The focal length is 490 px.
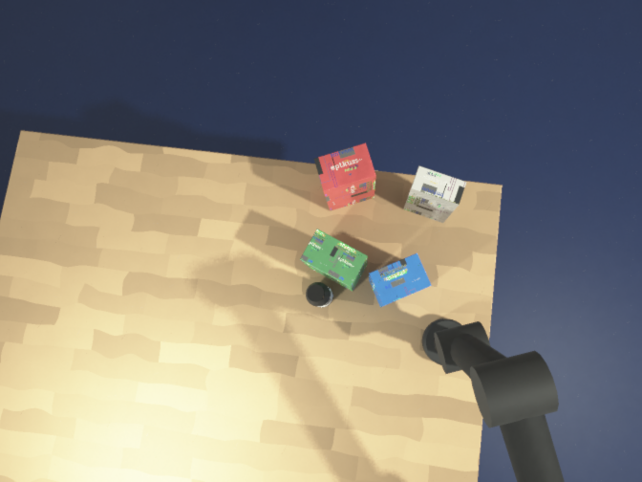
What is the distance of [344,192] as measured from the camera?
904 millimetres

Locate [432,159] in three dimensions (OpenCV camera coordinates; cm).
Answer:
(44.9, -32.9, 196.6)

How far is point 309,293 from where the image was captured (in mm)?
859

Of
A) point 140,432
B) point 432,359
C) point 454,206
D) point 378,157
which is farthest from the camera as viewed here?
point 378,157

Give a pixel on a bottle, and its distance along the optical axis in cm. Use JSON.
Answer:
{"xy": [319, 295], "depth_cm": 85.7}

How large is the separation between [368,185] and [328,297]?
0.217 meters

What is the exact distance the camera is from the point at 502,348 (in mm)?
1834

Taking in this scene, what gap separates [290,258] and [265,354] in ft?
0.641

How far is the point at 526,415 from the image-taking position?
0.512 metres

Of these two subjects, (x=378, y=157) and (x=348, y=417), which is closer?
(x=348, y=417)

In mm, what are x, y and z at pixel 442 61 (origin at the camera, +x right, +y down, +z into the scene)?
(506, -744, 2024)

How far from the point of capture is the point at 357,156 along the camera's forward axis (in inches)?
33.80

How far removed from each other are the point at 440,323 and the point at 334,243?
0.881 feet

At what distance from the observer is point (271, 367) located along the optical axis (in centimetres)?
98.1

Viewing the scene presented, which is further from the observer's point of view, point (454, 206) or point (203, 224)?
point (203, 224)

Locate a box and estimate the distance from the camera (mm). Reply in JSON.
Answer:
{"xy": [398, 279], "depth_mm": 831}

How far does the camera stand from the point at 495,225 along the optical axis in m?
0.983

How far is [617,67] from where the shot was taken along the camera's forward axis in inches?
76.99

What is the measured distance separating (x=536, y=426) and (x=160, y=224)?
31.63 inches
